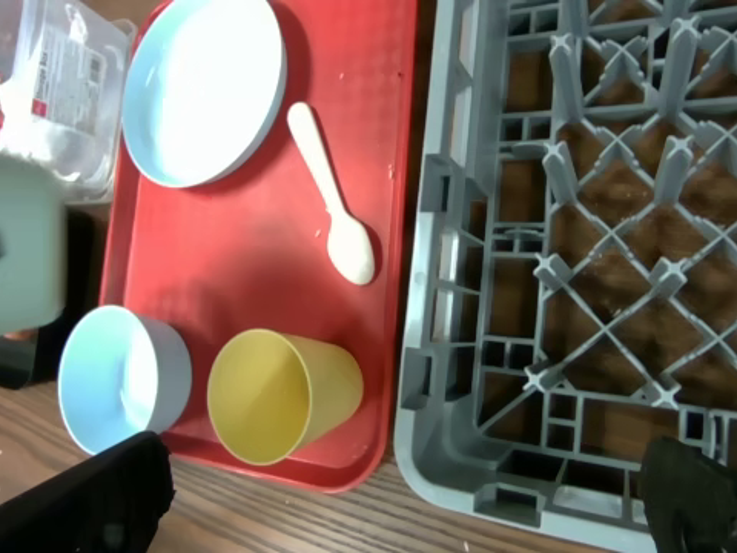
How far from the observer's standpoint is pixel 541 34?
30.8 centimetres

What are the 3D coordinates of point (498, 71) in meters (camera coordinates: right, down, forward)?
(0.082, -0.130, 0.309)

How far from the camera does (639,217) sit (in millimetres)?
275

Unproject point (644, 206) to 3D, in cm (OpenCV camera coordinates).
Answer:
(16.2, -4.1, 28.1)

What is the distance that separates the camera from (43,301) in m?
0.306

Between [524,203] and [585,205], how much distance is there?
3.7 cm

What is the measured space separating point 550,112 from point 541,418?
188 mm

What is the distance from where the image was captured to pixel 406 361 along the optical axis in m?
0.240

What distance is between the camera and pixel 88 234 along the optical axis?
1.657 ft

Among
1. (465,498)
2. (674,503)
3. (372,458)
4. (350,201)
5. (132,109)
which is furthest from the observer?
(132,109)

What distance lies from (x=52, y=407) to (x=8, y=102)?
0.339 m

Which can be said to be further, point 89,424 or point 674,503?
point 89,424

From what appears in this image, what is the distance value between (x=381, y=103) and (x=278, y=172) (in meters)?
0.101

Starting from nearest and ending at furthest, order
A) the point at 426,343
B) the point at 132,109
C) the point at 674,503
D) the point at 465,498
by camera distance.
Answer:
the point at 674,503 < the point at 465,498 < the point at 426,343 < the point at 132,109

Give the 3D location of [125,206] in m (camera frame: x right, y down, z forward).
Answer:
(-0.227, -0.066, 0.482)

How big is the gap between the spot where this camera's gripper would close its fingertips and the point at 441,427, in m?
0.178

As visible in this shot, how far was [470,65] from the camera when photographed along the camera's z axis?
0.271 m

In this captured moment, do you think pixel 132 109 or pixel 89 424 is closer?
pixel 89 424

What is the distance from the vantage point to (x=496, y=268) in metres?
0.315

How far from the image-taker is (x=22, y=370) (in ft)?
1.747

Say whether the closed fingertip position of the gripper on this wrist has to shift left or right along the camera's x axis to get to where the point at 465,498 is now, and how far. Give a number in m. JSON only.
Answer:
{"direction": "right", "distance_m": 0.037}

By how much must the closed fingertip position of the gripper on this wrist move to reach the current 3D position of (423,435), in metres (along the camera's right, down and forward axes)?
(0.020, 0.043, 0.148)

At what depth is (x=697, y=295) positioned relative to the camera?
26.7cm

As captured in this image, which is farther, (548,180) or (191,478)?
(191,478)

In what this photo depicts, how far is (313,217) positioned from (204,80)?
7.11 inches

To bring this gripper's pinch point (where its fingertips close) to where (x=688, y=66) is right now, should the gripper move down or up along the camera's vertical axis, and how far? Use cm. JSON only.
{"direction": "up", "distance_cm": 13.4}

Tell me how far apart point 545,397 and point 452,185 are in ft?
0.447
